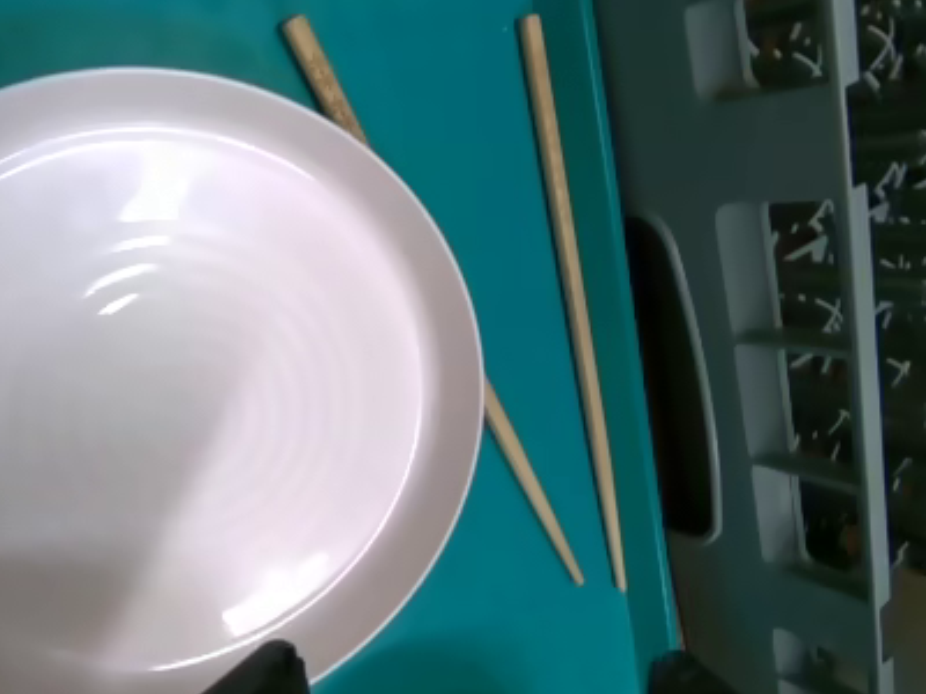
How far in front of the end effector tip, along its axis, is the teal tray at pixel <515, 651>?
About 7in.
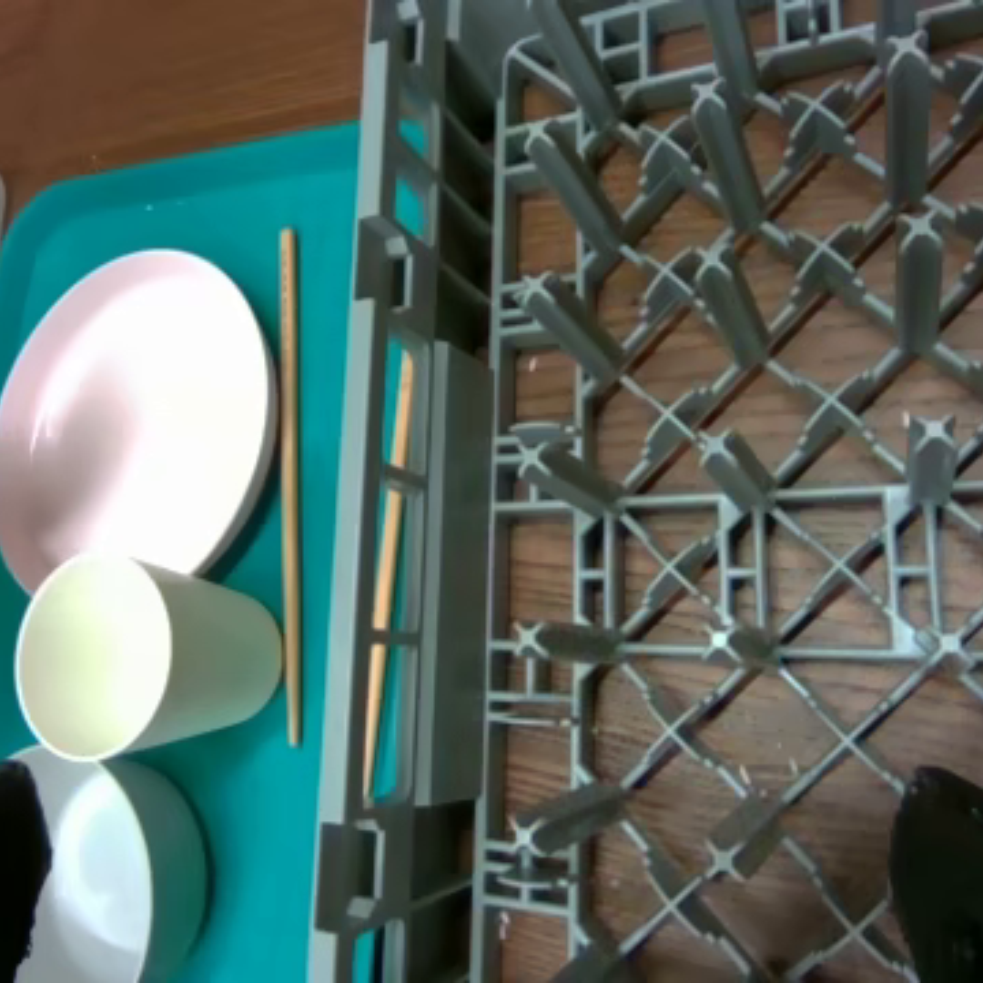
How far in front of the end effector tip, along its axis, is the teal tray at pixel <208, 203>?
About 16in.
